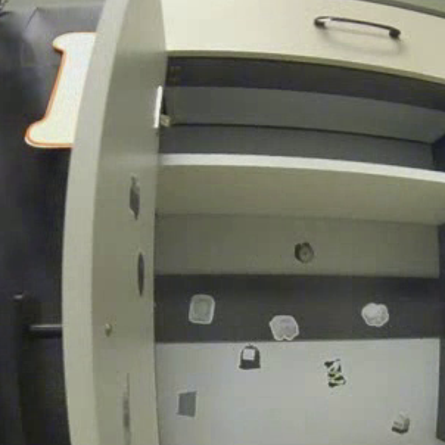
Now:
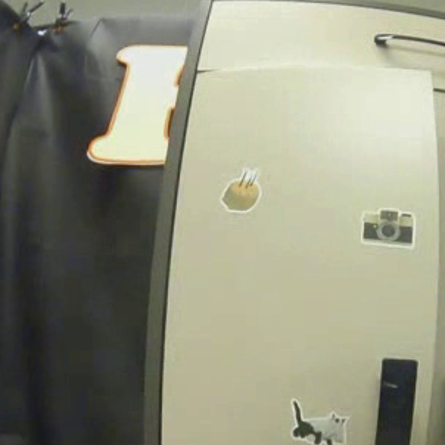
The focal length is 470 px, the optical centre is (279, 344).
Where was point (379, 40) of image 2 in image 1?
[318, 22]
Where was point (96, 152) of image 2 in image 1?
[34, 137]
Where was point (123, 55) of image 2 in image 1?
[59, 42]
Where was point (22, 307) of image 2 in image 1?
out of view
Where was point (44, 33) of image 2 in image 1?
out of view
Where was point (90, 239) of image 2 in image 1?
[29, 223]
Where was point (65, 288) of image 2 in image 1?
[7, 273]
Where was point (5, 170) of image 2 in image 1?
out of view
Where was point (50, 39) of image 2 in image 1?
out of view
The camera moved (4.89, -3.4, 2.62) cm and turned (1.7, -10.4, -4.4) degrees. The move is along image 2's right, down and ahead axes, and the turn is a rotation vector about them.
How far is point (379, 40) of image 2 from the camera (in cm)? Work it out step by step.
Same point in image 1: (318, 22)
Lens distortion: too large to triangulate
Depth by eye ≈ 40.4 cm
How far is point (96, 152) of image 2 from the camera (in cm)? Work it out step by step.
Same point in image 1: (34, 137)
Lens distortion: too large to triangulate
Depth by eye ≈ 70.3 cm
